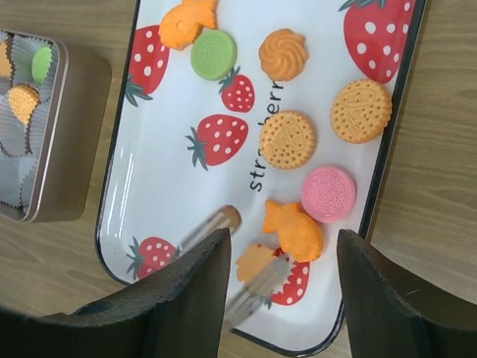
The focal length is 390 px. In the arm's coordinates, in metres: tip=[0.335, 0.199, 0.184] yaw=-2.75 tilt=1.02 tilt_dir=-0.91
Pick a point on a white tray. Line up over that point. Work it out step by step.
White tray: pixel (317, 7)
Where the gripper would land: (364, 242)
Error right in the picture ≈ -0.029 m
Error up in the picture ≈ 0.188 m
Picture right, in the arm's axes = (cos(yaw), sin(yaw)) = (cos(-2.75), sin(-2.75)) = (-0.924, -0.382)
Picture up, in the arm's axes = (-sin(yaw), cos(yaw)) = (0.382, -0.924)
Move = error right × picture right + error up × picture up = -0.029 × (-0.924, -0.382) + 0.188 × (0.382, -0.924) = (0.099, -0.163) m
Target = tip + move = (0.335, 0.199) + (0.099, -0.163) = (0.434, 0.036) m
Length of the move = √(0.099² + (-0.163)²) = 0.191 m
Lined up before moving (within 0.02 m)? 0.191 ≥ 0.02, so no
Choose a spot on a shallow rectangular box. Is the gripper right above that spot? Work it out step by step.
Shallow rectangular box: pixel (72, 134)
Where the gripper would land: (364, 242)
Error right in the picture ≈ -0.278 m
Error up in the picture ≈ 0.105 m
Picture right, in the arm's axes = (cos(yaw), sin(yaw)) = (cos(-2.75), sin(-2.75)) = (-0.924, -0.382)
Picture up, in the arm's axes = (-sin(yaw), cos(yaw)) = (0.382, -0.924)
Move = error right × picture right + error up × picture up = -0.278 × (-0.924, -0.382) + 0.105 × (0.382, -0.924) = (0.297, 0.009) m
Target = tip + move = (0.335, 0.199) + (0.297, 0.009) = (0.632, 0.208) m
Length of the move = √(0.297² + 0.009²) = 0.297 m
Lined up (within 0.02 m)? 0.297 ≥ 0.02, so no
